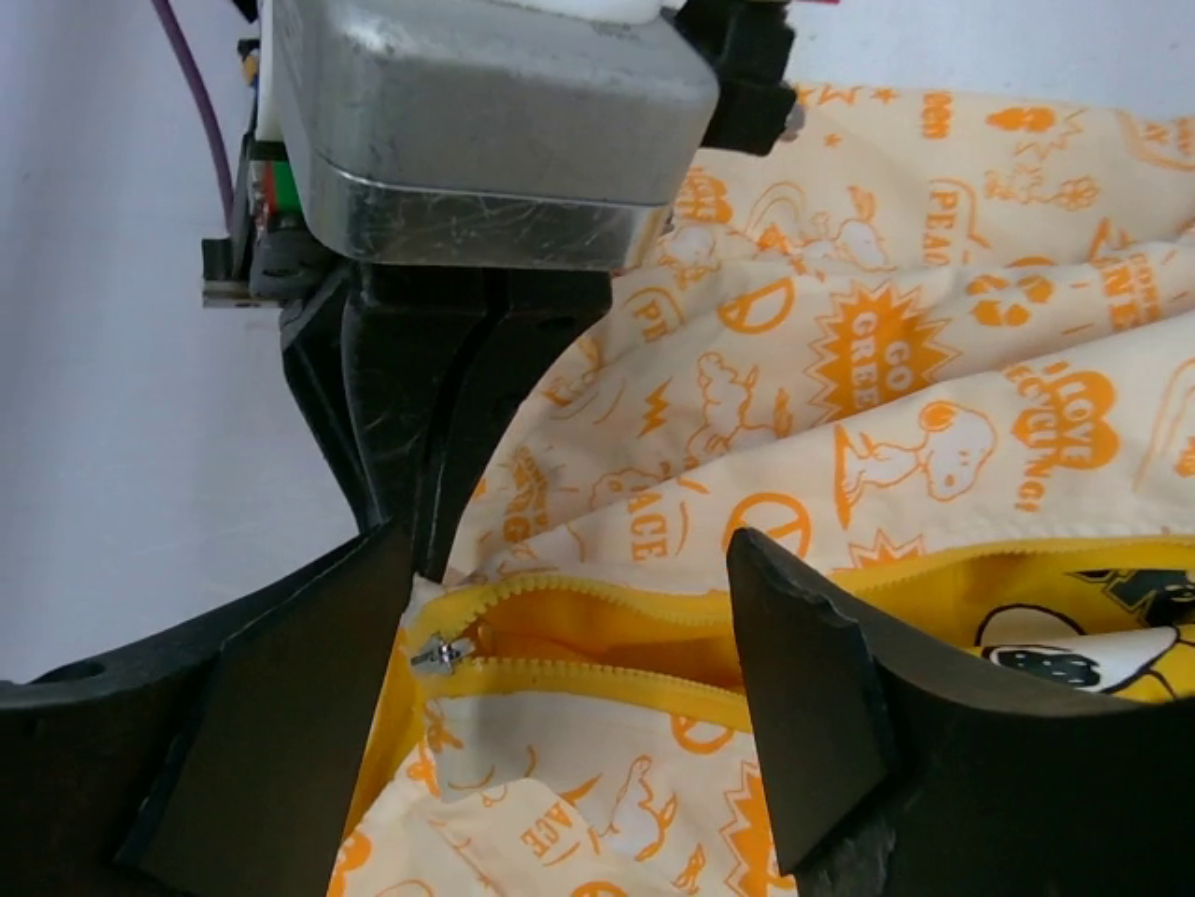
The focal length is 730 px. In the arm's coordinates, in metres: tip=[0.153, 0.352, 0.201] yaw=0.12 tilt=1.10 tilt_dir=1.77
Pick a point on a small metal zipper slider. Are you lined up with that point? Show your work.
Small metal zipper slider: pixel (439, 654)
Going straight down, the gripper lands at: (617, 566)
Error right in the image ≈ -0.040 m
Error up in the image ≈ -0.025 m
Image right, in the arm's axes = (cos(yaw), sin(yaw)) = (cos(0.12), sin(0.12)) = (0.993, 0.120)
Image up, in the arm's axes = (-sin(yaw), cos(yaw)) = (-0.120, 0.993)
Move = error right × image right + error up × image up = -0.040 × (0.993, 0.120) + (-0.025) × (-0.120, 0.993) = (-0.037, -0.030) m
Target = tip + move = (0.153, 0.352) + (-0.037, -0.030) = (0.116, 0.322) m
Distance to move = √((-0.037)² + (-0.030)²) = 0.048 m
Lined up (within 0.02 m)? 0.048 ≥ 0.02, so no
